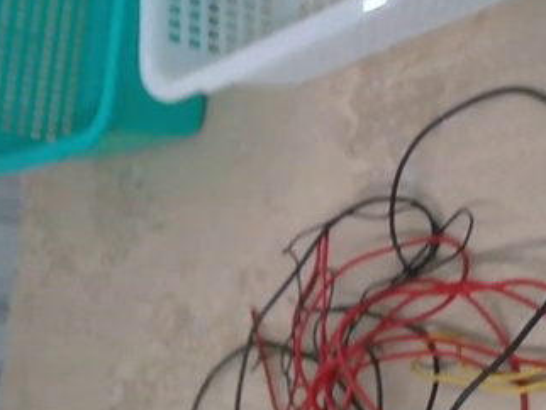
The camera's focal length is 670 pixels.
> please estimate depth for the surface at (395, 265)
Roughly is fine.
approx. 40 cm
> Estimate how far from the lens the surface at (0, 109) is. Roughly is fine.
approx. 67 cm
> From this vantage point, how far off is the surface at (378, 192)? Roughly is fine.
approx. 42 cm
> need distance the surface at (395, 265) to the surface at (146, 121)
Roughly is fine.
approx. 22 cm
> Tell me: the surface at (531, 197) or the surface at (256, 376), which is nearer the camera?
the surface at (531, 197)
> Could you check if the surface at (394, 70) is closer to the camera than 60 cm? (yes/no)
yes
